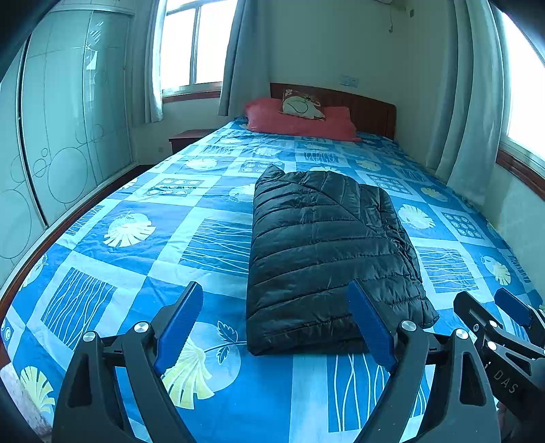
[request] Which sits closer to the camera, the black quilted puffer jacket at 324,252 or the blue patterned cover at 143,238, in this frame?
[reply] The black quilted puffer jacket.
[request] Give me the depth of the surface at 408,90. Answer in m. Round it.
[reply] 1.19m.
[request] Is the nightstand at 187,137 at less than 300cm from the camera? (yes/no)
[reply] Yes.
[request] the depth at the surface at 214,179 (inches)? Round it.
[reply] 24in.
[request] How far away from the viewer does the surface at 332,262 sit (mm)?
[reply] 243mm.
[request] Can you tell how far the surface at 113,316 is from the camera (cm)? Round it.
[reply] 21cm.
